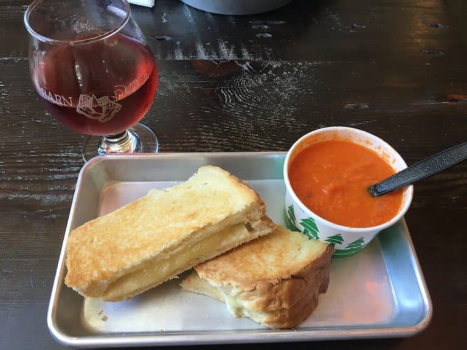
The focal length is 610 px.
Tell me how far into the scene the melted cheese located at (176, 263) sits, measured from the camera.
0.459 metres.
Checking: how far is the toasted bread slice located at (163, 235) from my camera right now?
0.452 metres.
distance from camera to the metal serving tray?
0.457 metres.
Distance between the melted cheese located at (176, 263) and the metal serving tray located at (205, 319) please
0.048 metres.
